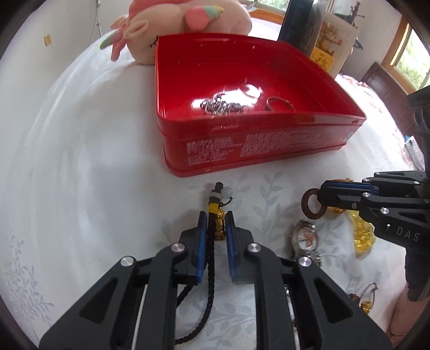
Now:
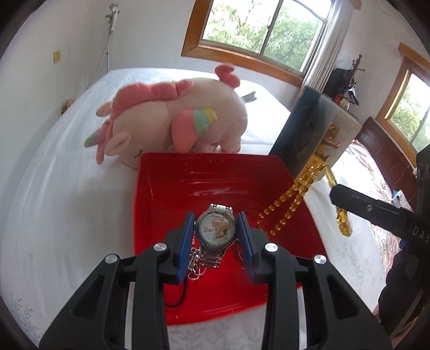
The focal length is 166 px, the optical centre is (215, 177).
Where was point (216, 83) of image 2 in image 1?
out of view
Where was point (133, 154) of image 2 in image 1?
[150, 42]
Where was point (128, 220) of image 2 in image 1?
[145, 93]
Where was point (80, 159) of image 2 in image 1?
[92, 77]
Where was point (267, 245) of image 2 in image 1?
on the gripper
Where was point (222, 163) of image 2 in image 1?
[235, 45]
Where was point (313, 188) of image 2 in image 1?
hidden
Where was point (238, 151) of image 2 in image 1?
hidden
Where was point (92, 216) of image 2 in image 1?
[105, 103]
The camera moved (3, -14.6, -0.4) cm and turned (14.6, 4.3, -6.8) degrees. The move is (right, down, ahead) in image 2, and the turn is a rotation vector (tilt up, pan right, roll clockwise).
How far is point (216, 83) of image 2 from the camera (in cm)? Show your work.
Same point in image 1: out of view, so can't triangulate
Estimated depth ~ 27.2 cm
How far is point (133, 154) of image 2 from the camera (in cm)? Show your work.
Same point in image 1: (150, 42)
Lens distortion: too large to triangulate
Estimated depth ~ 23.9 cm
